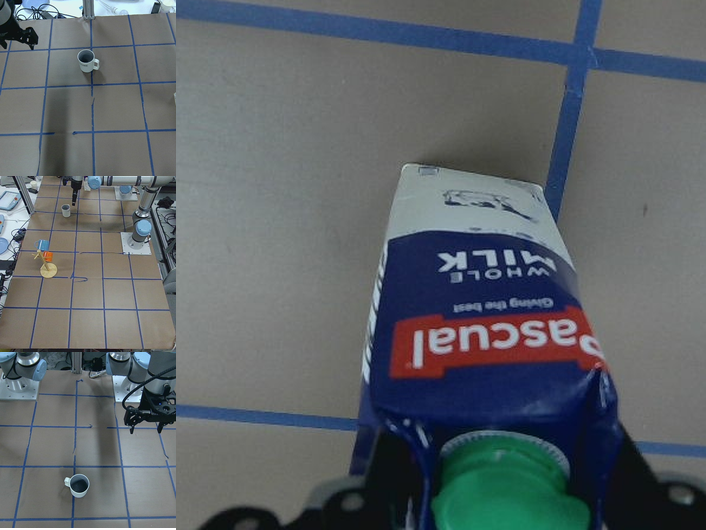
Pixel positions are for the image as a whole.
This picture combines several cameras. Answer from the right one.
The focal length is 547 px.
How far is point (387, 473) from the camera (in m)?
0.123
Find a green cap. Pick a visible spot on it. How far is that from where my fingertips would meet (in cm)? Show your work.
Where the fingertips would meet: at (497, 448), depth ~ 16.0 cm
Green cap: at (502, 489), depth ~ 11.9 cm
Ahead = object depth - fingertip depth = 11.9 - 16.0 = -4.1 cm
Right of the fingertips ~ -0.2 cm
Down from the fingertips ~ -0.6 cm
Straight-line distance = sqrt(ahead**2 + right**2 + down**2) = sqrt((-4.1)**2 + (-0.2)**2 + (-0.6)**2) = 4.1 cm
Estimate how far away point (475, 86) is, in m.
0.271
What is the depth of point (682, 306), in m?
0.322
